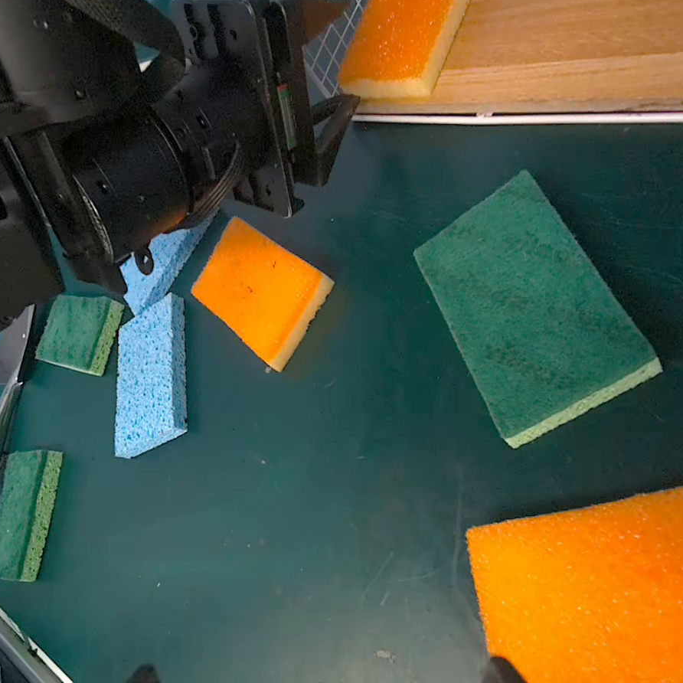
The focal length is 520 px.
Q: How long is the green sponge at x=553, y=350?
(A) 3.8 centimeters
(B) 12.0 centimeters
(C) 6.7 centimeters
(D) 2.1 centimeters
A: B
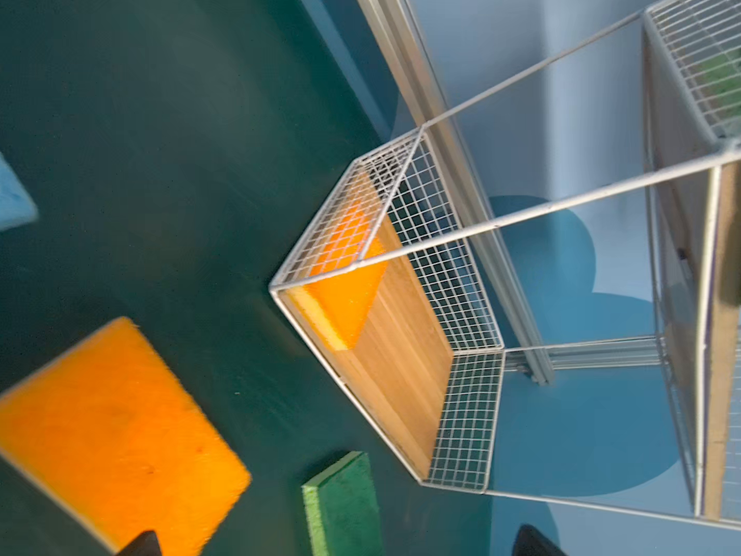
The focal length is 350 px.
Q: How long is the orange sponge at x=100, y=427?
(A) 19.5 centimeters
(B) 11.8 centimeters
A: B
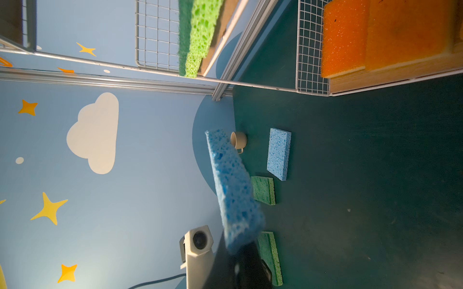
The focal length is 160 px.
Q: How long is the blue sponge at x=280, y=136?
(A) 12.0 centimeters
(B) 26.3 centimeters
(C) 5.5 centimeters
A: A
